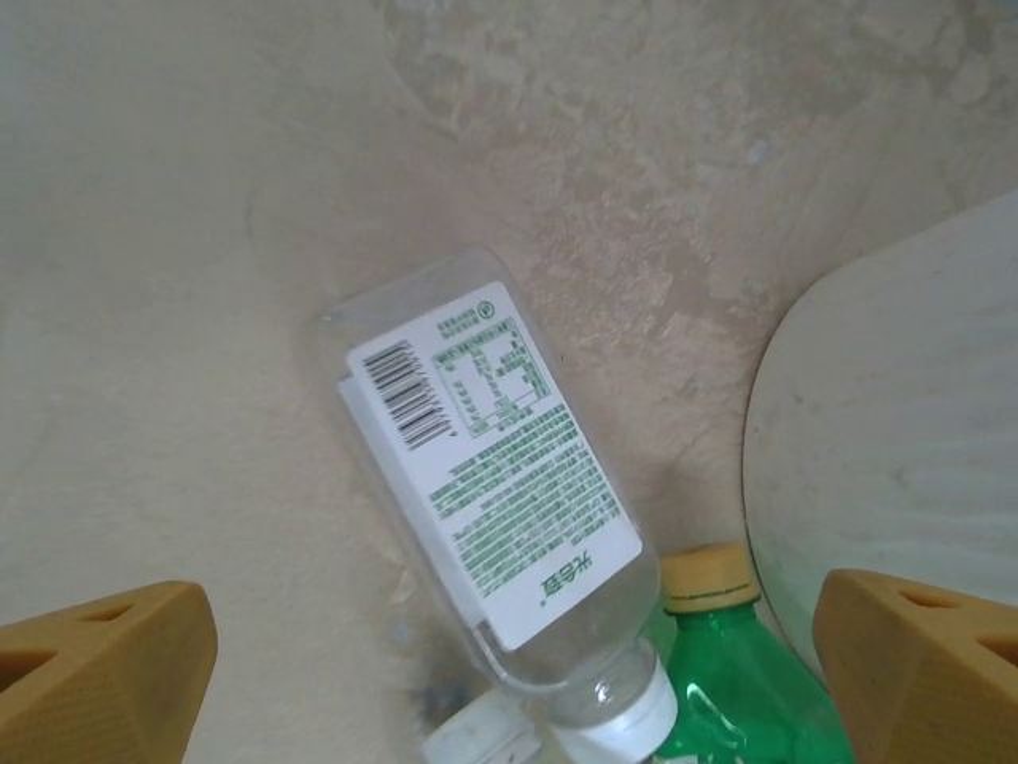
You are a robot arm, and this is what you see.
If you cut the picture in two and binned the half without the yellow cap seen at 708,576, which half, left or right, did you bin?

left

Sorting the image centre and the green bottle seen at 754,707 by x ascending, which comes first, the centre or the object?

the centre

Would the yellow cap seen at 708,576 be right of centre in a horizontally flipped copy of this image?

no

